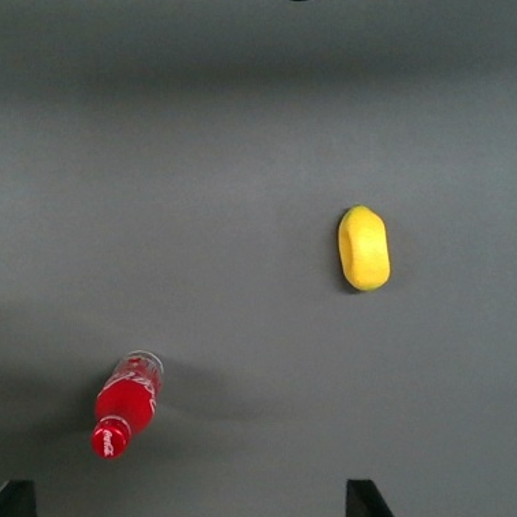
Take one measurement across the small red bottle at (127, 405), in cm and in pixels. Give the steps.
Real span ≈ 5.0 cm
Endpoints: (101, 389), (150, 420)
Span in pixels = √((150 - 101)² + (420 - 389)²) = 58 px
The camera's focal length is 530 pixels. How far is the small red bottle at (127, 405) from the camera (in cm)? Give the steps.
Distance = focal length · real span / span in pixels = 530 · 5.0 / 58 = 45.7 cm
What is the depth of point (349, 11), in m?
0.527
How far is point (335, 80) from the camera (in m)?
0.538
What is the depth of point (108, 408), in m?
0.437
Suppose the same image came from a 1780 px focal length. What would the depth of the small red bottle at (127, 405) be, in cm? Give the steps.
Distance = focal length · real span / span in pixels = 1780 · 5.0 / 58 = 153.4 cm
